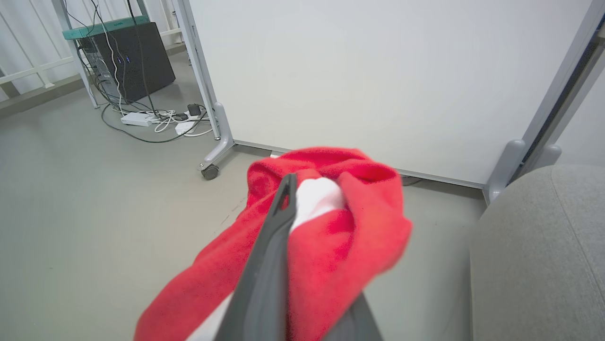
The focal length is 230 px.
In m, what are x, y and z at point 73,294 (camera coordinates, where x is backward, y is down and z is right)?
(-0.570, 0.328, -0.596)

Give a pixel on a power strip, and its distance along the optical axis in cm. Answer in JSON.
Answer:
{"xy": [137, 119], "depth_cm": 136.1}

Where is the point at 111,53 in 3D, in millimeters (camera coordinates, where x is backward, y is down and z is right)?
(-1390, -725, -1185)

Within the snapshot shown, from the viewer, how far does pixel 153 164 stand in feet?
3.315

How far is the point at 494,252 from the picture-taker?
1.211 feet

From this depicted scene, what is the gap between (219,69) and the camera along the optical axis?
79.1 centimetres

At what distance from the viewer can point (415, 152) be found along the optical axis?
2.281 feet

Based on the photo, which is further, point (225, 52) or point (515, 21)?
point (225, 52)

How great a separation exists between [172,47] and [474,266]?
3392mm

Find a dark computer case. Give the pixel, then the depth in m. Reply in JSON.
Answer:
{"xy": [128, 57], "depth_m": 1.513}

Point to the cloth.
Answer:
(345,227)

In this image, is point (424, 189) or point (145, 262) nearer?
point (145, 262)

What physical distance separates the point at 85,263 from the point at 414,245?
94.0cm

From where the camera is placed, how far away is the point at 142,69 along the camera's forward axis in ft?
5.400

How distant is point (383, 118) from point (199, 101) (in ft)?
4.457

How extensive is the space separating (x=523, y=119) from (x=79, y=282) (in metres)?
1.219

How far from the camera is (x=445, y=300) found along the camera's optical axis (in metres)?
0.507

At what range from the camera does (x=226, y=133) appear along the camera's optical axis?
0.948 meters

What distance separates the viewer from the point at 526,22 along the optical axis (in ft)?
1.413

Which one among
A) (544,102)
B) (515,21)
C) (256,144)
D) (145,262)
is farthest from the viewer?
(256,144)
